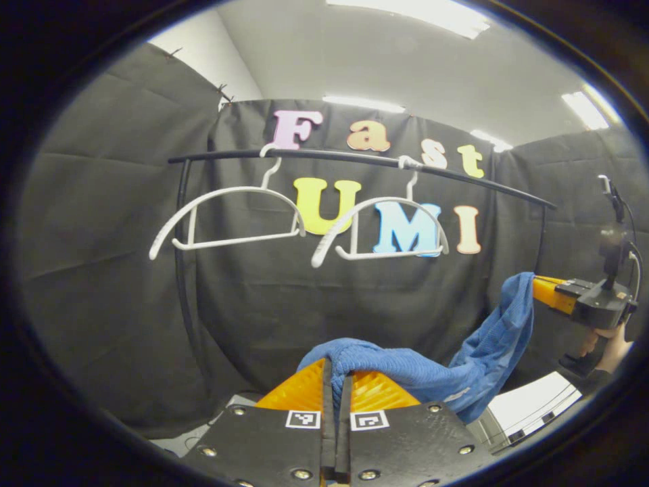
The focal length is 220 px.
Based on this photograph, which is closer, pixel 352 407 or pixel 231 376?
pixel 352 407

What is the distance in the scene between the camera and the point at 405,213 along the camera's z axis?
1.06m

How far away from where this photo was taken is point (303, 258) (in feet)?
3.33

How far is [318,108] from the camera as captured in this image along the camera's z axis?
1141 millimetres

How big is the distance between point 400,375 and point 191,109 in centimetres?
155.3

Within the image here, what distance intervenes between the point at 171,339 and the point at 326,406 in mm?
1124

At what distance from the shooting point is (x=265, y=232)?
1.07 meters

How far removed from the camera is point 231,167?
1.09 metres

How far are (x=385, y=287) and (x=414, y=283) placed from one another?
0.16 meters

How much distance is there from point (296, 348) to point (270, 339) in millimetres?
145

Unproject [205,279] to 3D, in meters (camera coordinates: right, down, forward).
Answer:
(-0.639, 0.211, 1.012)

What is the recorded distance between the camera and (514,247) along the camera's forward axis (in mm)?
825

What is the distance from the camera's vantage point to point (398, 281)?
39.52 inches

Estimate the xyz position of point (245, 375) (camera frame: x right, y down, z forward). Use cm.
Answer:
(-51.7, 94.0, 105.4)

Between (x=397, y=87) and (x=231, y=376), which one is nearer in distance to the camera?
(x=231, y=376)

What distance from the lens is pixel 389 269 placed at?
1002mm

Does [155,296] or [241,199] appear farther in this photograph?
[241,199]

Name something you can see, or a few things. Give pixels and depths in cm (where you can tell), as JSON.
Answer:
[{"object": "blue garment", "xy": [445, 372]}, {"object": "black rail", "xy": [343, 157], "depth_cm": 39.9}]
